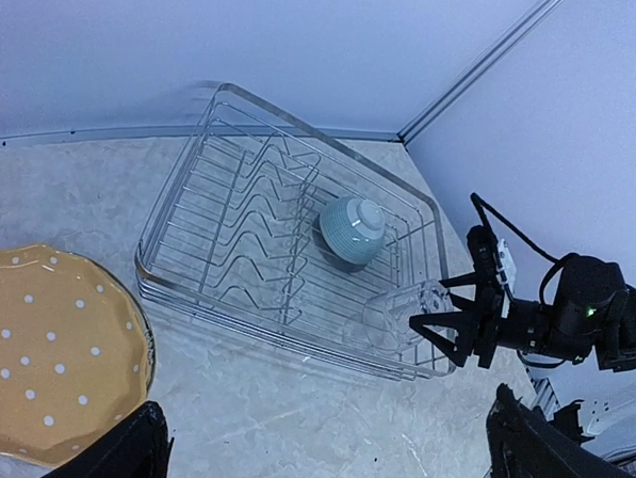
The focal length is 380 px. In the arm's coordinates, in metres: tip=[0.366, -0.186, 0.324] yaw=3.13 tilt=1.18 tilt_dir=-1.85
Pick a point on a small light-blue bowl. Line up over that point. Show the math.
Small light-blue bowl: pixel (353, 220)
Spot straight below the gripper: (152, 452)
Offset right in the picture ≈ 0.205 m
Offset up in the picture ≈ 0.324 m
Picture right, in the arm's axes = (cos(yaw), sin(yaw)) = (cos(3.13), sin(3.13)) = (-1.000, 0.012)
Picture up, in the arm's axes = (-sin(yaw), cos(yaw)) = (-0.012, -1.000)
Move = offset right × picture right + offset up × picture up = 0.205 × (-1.000, 0.012) + 0.324 × (-0.012, -1.000) = (-0.209, -0.322) m
Goal = tip + move = (0.366, -0.186) + (-0.209, -0.322) = (0.157, -0.508) m
Distance to move = √((-0.209)² + (-0.322)²) = 0.384 m
Already lined up (within 0.02 m)? 0.384 ≥ 0.02, so no
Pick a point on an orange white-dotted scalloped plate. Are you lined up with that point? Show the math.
Orange white-dotted scalloped plate: pixel (68, 348)
Spot straight below the gripper: (152, 452)
Offset right in the picture ≈ -0.097 m
Offset up in the picture ≈ 0.068 m
Picture right, in the arm's axes = (cos(yaw), sin(yaw)) = (cos(3.13), sin(3.13)) = (-1.000, 0.012)
Picture up, in the arm's axes = (-sin(yaw), cos(yaw)) = (-0.012, -1.000)
Move = offset right × picture right + offset up × picture up = -0.097 × (-1.000, 0.012) + 0.068 × (-0.012, -1.000) = (0.096, -0.069) m
Goal = tip + move = (0.366, -0.186) + (0.096, -0.069) = (0.462, -0.255) m
Distance to move = √(0.096² + (-0.069)²) = 0.118 m
Lined up (within 0.02 m)? 0.118 ≥ 0.02, so no
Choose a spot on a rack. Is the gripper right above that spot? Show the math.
Rack: pixel (231, 254)
Spot straight below the gripper: (152, 452)
Offset right in the picture ≈ 0.059 m
Offset up in the picture ≈ 0.256 m
Picture right, in the arm's axes = (cos(yaw), sin(yaw)) = (cos(3.13), sin(3.13)) = (-1.000, 0.012)
Picture up, in the arm's axes = (-sin(yaw), cos(yaw)) = (-0.012, -1.000)
Move = offset right × picture right + offset up × picture up = 0.059 × (-1.000, 0.012) + 0.256 × (-0.012, -1.000) = (-0.062, -0.255) m
Goal = tip + move = (0.366, -0.186) + (-0.062, -0.255) = (0.304, -0.441) m
Distance to move = √((-0.062)² + (-0.255)²) = 0.262 m
Lined up (within 0.02 m)? 0.262 ≥ 0.02, so no
